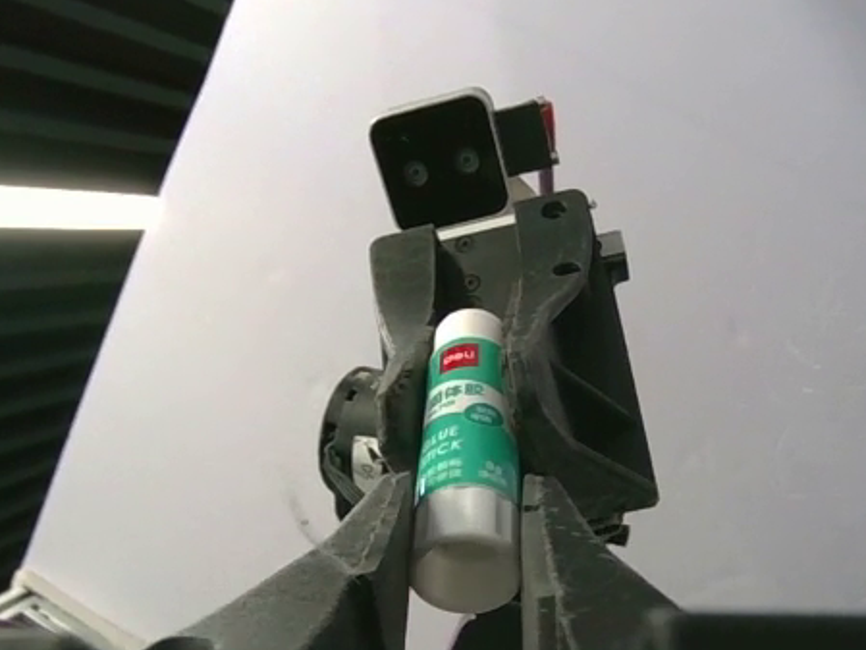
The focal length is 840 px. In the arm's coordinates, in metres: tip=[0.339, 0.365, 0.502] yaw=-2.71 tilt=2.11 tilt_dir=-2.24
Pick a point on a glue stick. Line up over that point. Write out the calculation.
Glue stick: at (465, 539)
Where the gripper would land: (466, 493)
Error right in the image ~ -0.008 m
Error up in the image ~ -0.012 m
Image right, in the arm's axes = (cos(yaw), sin(yaw)) = (cos(-2.71), sin(-2.71)) = (-0.908, -0.418)
Image up, in the arm's axes = (-sin(yaw), cos(yaw)) = (0.418, -0.908)
Move = error right * image right + error up * image up = -0.008 * (-0.908, -0.418) + (-0.012) * (0.418, -0.908) = (0.002, 0.014) m
New position = tip + move = (0.339, 0.365) + (0.002, 0.014) = (0.341, 0.379) m
Distance to move = sqrt(0.002**2 + 0.014**2) = 0.014 m
Lined up before moving (within 0.02 m)? 0.014 < 0.02, so yes
